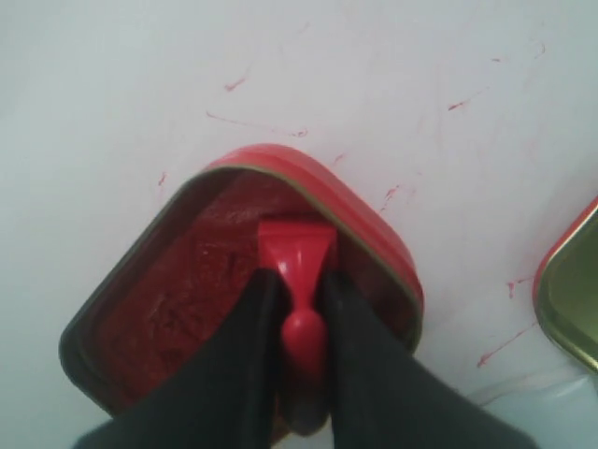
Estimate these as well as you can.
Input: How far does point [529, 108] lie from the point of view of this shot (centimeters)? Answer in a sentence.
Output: Point [529, 108] appears at a camera distance of 18.5 cm.
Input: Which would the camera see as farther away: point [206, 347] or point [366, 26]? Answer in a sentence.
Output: Between point [206, 347] and point [366, 26], the object deeper in the scene is point [366, 26].
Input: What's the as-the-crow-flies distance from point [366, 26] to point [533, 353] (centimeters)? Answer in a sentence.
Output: As the crow flies, point [366, 26] to point [533, 353] is 15.2 cm.
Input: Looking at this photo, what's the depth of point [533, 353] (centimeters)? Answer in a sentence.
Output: Along the camera's viewing axis, point [533, 353] is 19.6 cm out.
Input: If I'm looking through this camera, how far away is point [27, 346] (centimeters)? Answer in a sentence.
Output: From the viewpoint of this photo, point [27, 346] is 20.2 cm away.
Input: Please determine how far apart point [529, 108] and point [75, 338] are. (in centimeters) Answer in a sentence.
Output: As the crow flies, point [529, 108] to point [75, 338] is 19.9 cm.
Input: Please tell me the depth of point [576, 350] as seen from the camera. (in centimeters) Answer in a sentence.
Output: Point [576, 350] is at a depth of 18.6 cm.
